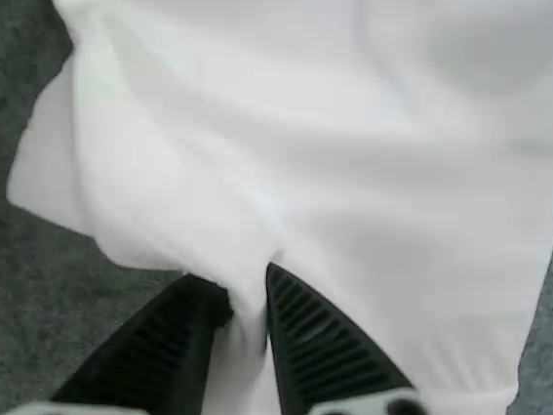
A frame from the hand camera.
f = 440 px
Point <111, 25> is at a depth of 0.12 meters.
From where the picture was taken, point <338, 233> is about 0.15 meters away.
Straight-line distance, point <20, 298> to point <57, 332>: 0.02 meters.
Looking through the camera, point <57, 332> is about 0.16 meters away.
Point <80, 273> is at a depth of 0.15 meters.
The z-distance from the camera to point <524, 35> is 0.14 meters.
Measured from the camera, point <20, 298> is 0.15 meters away.
